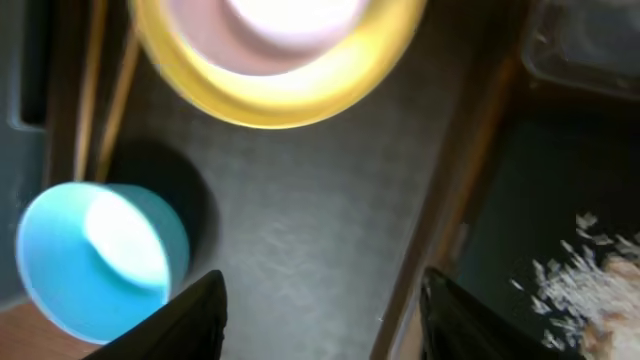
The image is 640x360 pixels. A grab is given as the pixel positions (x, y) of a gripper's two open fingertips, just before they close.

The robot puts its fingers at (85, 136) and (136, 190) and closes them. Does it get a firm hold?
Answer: No

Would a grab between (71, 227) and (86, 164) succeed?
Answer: No

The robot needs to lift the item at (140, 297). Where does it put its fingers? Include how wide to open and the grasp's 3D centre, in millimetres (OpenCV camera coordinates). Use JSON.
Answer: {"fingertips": [[55, 169], [101, 223]], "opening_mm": 54, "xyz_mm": [-183, 14, 247]}

